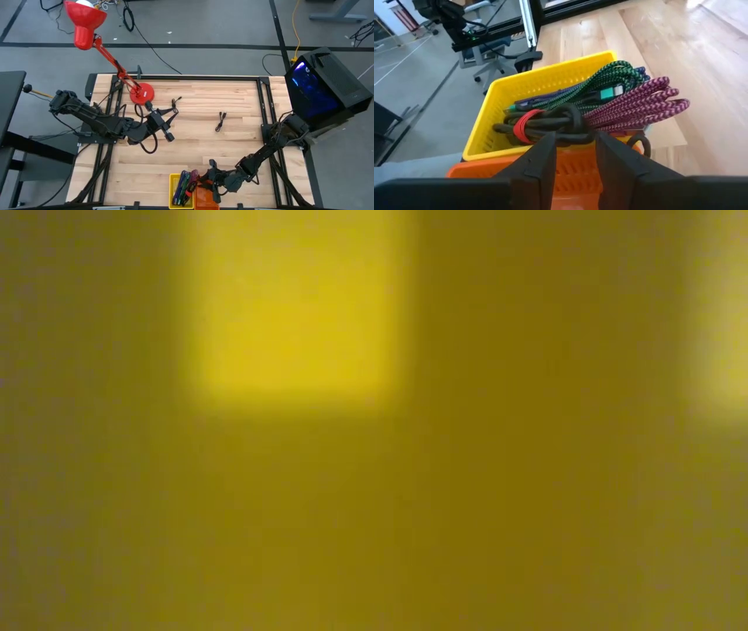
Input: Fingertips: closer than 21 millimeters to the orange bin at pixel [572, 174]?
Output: no
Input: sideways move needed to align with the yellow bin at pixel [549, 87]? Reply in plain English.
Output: It's 23 millimeters left.
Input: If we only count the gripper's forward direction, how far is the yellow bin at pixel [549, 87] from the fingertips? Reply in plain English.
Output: 128 millimeters more.
